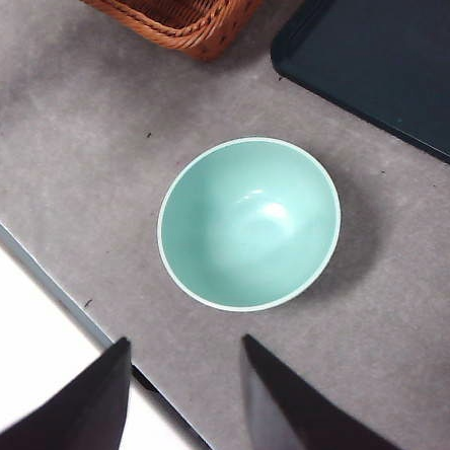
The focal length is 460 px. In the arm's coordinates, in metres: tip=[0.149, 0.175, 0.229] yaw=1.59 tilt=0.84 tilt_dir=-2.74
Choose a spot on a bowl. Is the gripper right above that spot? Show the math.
Bowl: pixel (248, 222)
Going straight down, the gripper lands at: (301, 399)
Gap right in the picture ≈ -0.027 m
Gap up in the picture ≈ 0.129 m
Picture right, in the arm's axes = (cos(yaw), sin(yaw)) = (cos(1.59), sin(1.59)) = (-0.019, 1.000)
Picture up, in the arm's axes = (-sin(yaw), cos(yaw)) = (-1.000, -0.019)
Move = gap right · picture right + gap up · picture up = -0.027 · (-0.019, 1.000) + 0.129 · (-1.000, -0.019) = (-0.128, -0.029) m
Target = tip + move = (0.149, 0.175) + (-0.128, -0.029) = (0.021, 0.146) m
Distance to move = √((-0.128)² + (-0.029)²) = 0.131 m
Lined up (within 0.02 m)? 0.131 ≥ 0.02, so no
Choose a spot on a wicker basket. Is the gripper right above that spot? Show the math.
Wicker basket: pixel (199, 27)
Going straight down, the gripper lands at: (301, 399)
Gap right in the picture ≈ -0.043 m
Gap up in the picture ≈ 0.263 m
Picture right, in the arm's axes = (cos(yaw), sin(yaw)) = (cos(1.59), sin(1.59)) = (-0.019, 1.000)
Picture up, in the arm's axes = (-sin(yaw), cos(yaw)) = (-1.000, -0.019)
Move = gap right · picture right + gap up · picture up = -0.043 · (-0.019, 1.000) + 0.263 · (-1.000, -0.019) = (-0.262, -0.048) m
Target = tip + move = (0.149, 0.175) + (-0.262, -0.048) = (-0.113, 0.127) m
Distance to move = √((-0.262)² + (-0.048)²) = 0.266 m
Lined up (within 0.02 m)? 0.266 ≥ 0.02, so no
